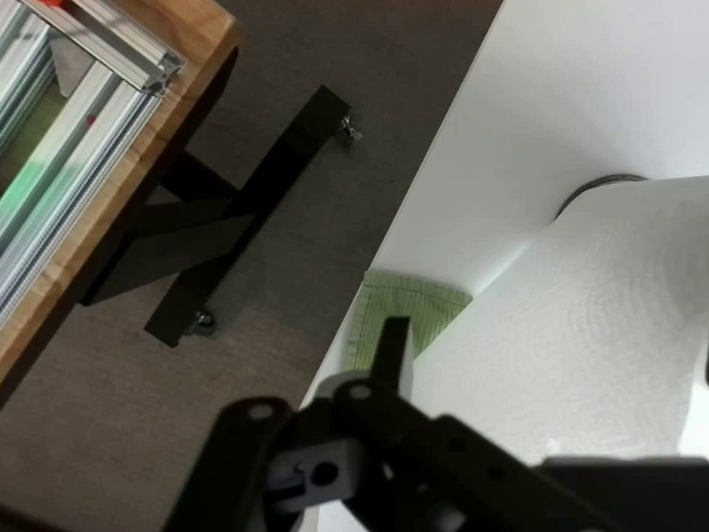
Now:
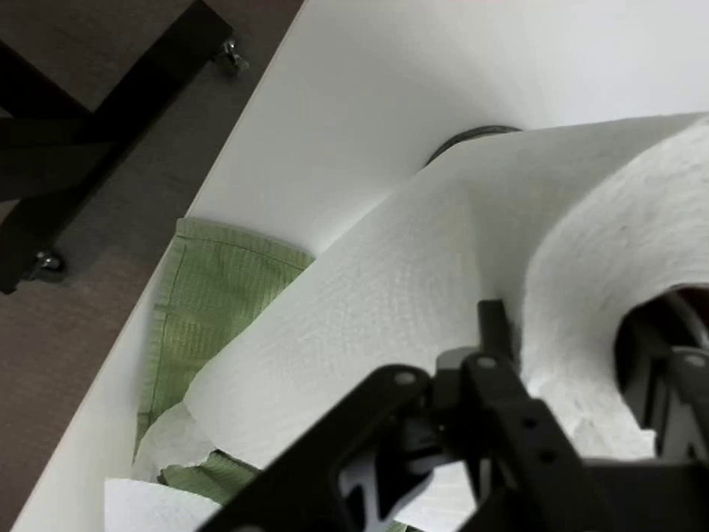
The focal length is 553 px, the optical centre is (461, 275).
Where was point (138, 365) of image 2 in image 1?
hidden
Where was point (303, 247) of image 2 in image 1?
[461, 288]
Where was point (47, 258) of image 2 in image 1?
[201, 315]
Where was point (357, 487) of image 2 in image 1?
on the gripper
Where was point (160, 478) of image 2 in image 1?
hidden
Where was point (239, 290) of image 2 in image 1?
[412, 326]
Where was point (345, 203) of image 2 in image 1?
[493, 249]
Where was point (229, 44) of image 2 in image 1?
[345, 119]
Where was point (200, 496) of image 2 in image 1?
hidden
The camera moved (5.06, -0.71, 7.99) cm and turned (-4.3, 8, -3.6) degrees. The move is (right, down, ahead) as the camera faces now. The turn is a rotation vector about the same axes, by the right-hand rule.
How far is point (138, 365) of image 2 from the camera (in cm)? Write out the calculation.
In image 1: hidden, so can't triangulate
Depth ≈ 41.9 cm
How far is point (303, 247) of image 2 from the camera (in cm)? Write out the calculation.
In image 1: (461, 288)
Lens distortion: small
Corrected for the turn = (461, 288) rotated by (4.3, -8, 3.6) degrees = (384, 244)
Shift in x = 384 - 303 = 81 px
Pixels from centre = 384 - 461 = -77 px
Depth = (focal length × move right - pixels from centre × move ahead) / shift = (553 × 5.06 - (-77) × 7.99) / 81 = (2798.18 - (-615.23)) / 81 = 3413.41 / 81 = 42.1 cm
